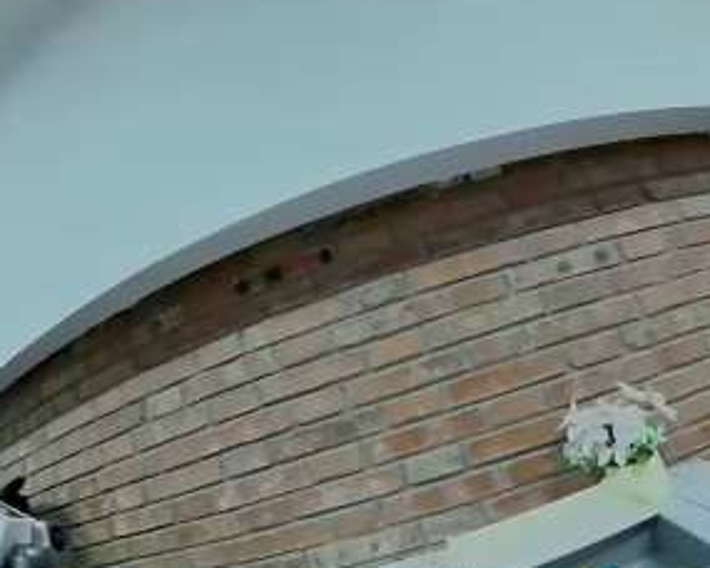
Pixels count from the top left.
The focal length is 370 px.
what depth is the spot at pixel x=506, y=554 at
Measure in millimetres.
Around 320 millimetres

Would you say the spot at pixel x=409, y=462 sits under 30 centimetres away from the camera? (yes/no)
No

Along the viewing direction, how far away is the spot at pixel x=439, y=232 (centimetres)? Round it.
Around 77 centimetres

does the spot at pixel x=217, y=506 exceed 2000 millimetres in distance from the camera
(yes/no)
No

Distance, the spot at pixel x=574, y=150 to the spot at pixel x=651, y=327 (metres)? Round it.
Around 0.42 metres

